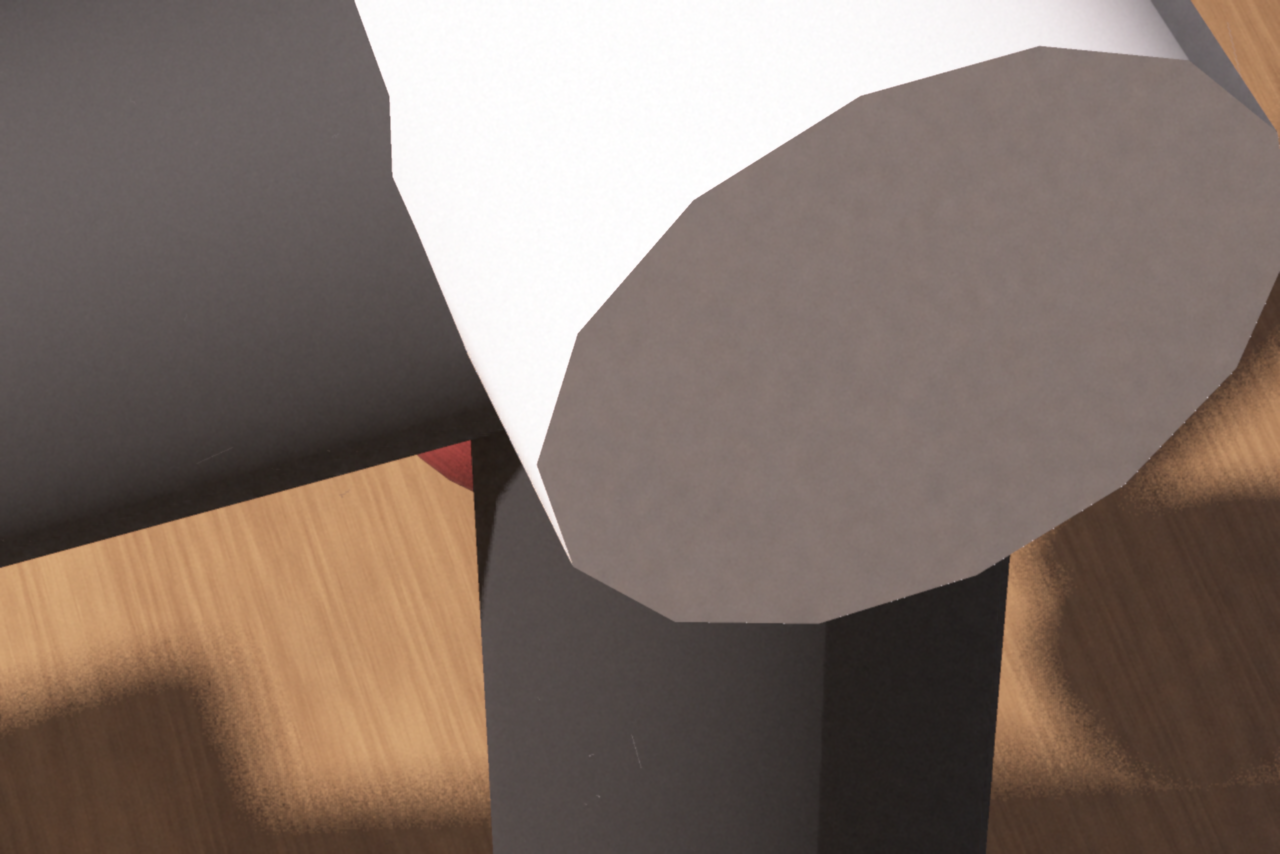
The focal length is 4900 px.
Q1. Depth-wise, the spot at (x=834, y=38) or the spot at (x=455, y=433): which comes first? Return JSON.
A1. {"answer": "spot at (x=834, y=38)"}

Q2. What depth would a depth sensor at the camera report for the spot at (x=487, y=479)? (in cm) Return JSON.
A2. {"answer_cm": 63.6}

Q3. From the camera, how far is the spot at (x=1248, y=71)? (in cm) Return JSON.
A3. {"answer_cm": 124.8}

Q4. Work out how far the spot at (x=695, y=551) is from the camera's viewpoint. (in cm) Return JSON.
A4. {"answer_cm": 57.2}

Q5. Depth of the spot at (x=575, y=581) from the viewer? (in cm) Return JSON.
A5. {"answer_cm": 62.4}

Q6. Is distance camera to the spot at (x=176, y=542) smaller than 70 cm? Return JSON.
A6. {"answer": false}

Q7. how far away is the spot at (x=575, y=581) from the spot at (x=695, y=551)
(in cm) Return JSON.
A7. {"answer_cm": 5.4}

